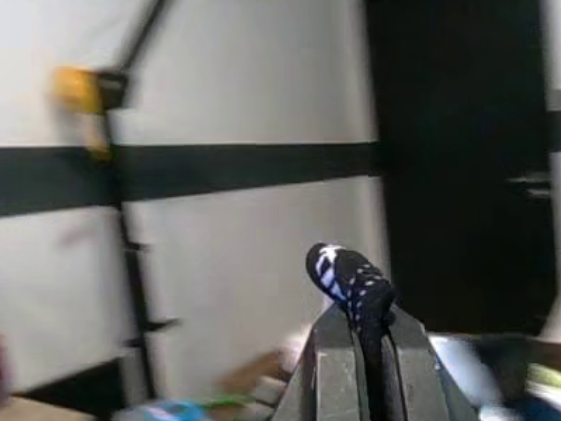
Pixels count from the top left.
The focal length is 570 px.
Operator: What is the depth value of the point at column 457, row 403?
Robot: 8 cm
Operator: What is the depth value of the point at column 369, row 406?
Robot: 8 cm
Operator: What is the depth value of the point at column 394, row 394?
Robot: 8 cm
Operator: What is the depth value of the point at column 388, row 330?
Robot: 9 cm
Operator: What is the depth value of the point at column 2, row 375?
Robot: 98 cm
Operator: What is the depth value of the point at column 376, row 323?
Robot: 9 cm
